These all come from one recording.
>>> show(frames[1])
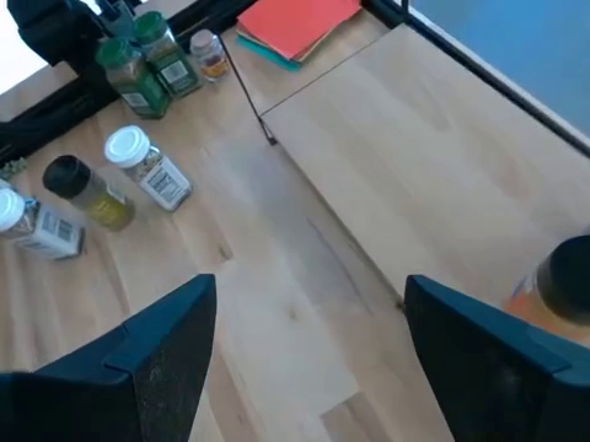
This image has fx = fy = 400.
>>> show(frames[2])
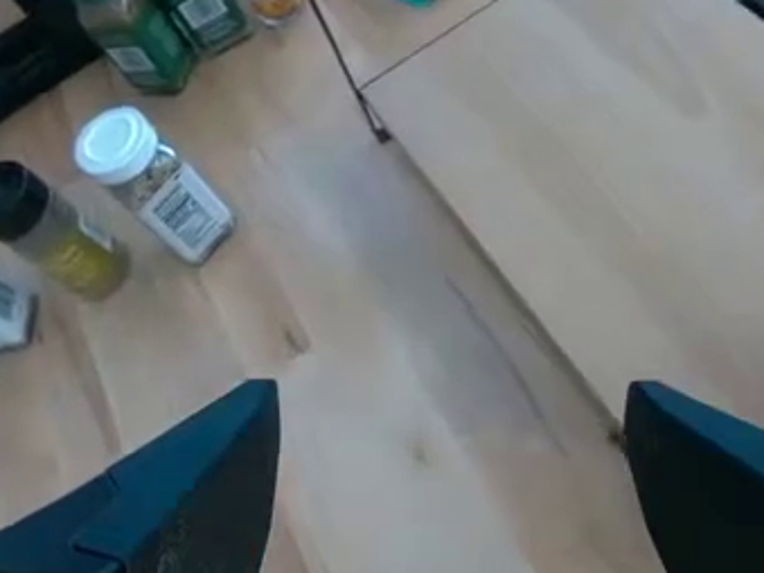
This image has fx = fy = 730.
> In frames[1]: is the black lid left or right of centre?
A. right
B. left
B.
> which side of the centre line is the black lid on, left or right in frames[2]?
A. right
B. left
B.
